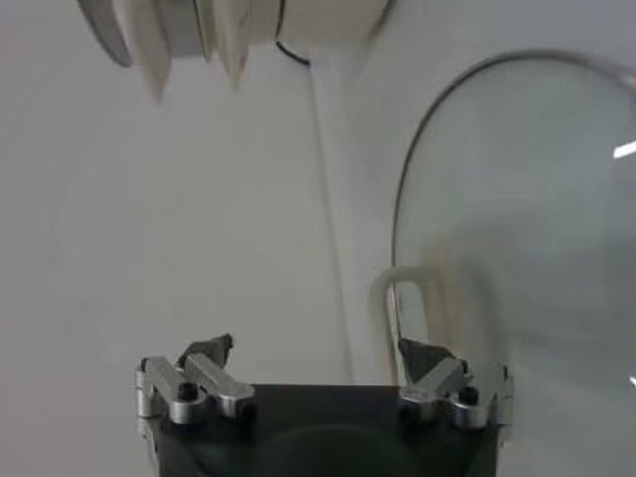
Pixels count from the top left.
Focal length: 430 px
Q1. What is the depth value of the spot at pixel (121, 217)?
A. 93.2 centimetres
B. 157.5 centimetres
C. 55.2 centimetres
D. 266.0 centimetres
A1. C.

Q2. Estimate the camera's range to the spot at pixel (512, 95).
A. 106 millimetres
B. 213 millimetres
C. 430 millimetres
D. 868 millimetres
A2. B.

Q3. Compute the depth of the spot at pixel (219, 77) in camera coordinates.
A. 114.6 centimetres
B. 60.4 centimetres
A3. B.

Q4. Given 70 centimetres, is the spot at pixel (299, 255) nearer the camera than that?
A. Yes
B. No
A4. A.

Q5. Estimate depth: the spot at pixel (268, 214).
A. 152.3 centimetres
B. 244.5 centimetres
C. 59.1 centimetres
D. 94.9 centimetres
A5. C.

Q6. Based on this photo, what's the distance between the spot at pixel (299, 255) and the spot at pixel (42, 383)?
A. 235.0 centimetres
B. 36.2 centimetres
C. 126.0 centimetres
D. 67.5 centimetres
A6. B.

